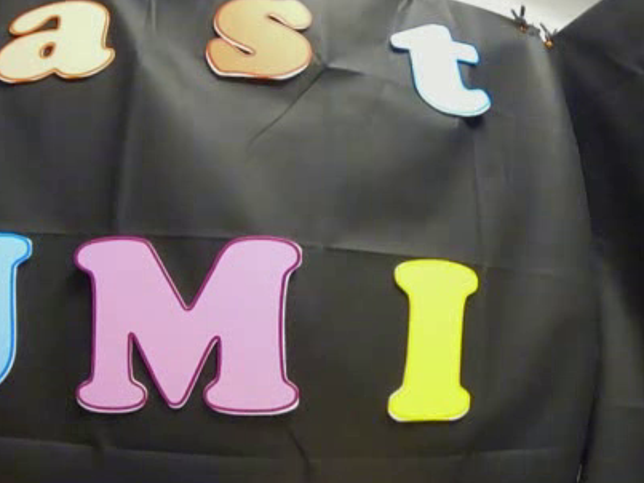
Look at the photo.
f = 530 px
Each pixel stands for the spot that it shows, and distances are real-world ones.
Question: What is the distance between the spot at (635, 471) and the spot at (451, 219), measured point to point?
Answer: 651 mm.

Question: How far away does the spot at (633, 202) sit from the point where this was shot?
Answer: 902 mm.

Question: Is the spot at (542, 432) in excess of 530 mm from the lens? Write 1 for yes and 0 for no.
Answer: 1

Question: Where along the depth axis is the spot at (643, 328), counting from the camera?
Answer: 861 mm.

